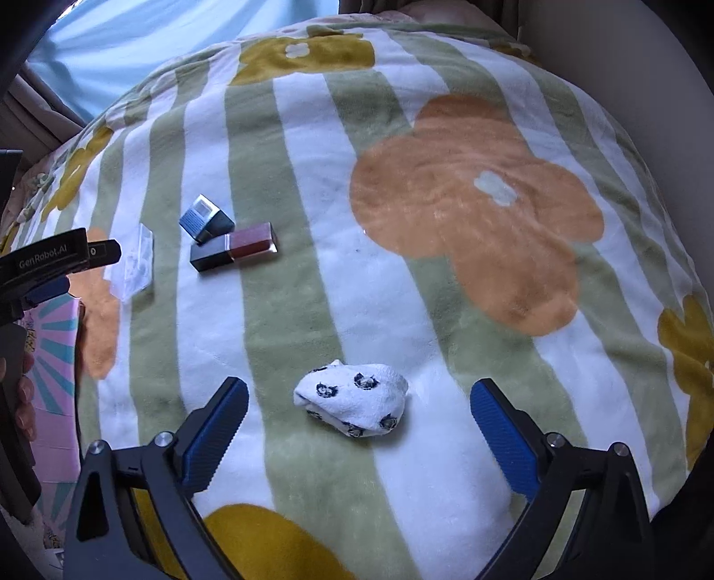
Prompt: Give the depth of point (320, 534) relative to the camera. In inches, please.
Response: 4.9 in

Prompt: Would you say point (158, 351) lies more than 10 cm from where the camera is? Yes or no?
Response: yes

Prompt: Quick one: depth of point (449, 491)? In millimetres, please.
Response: 129 mm

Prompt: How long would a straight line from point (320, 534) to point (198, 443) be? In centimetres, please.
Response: 11.7 cm

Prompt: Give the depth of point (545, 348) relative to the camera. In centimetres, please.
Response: 17.2 cm

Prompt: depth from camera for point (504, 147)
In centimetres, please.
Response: 24.2 cm

